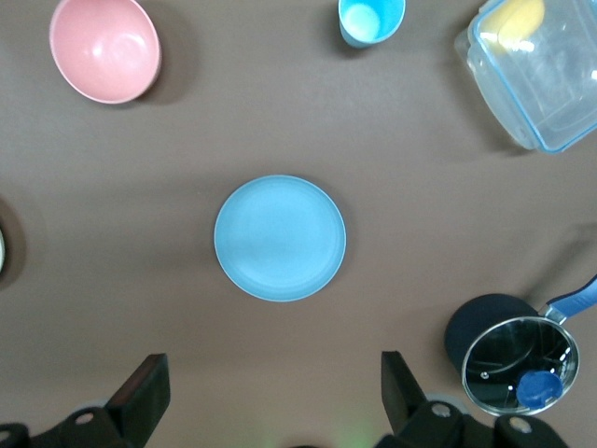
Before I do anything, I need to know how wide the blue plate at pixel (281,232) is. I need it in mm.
Just about 203 millimetres.
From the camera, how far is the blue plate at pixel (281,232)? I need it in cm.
It's 56.6 centimetres away.
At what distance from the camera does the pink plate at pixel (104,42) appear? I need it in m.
The depth is 0.494 metres.
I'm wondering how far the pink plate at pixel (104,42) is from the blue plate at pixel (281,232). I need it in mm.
364 millimetres or so.
